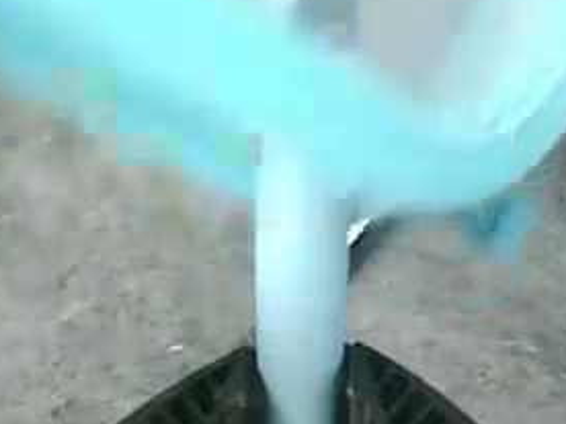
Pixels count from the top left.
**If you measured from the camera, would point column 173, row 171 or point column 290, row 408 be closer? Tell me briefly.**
Looks like point column 290, row 408.

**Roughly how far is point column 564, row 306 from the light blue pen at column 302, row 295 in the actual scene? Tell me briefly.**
It's about 9.8 centimetres.

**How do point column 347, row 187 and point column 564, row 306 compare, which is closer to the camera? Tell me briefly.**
It's point column 347, row 187.

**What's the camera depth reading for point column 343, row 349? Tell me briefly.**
13.1 centimetres or so.

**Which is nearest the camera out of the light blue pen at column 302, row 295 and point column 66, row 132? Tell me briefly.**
It's the light blue pen at column 302, row 295.

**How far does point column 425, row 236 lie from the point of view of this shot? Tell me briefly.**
It's roughly 19.7 centimetres from the lens.

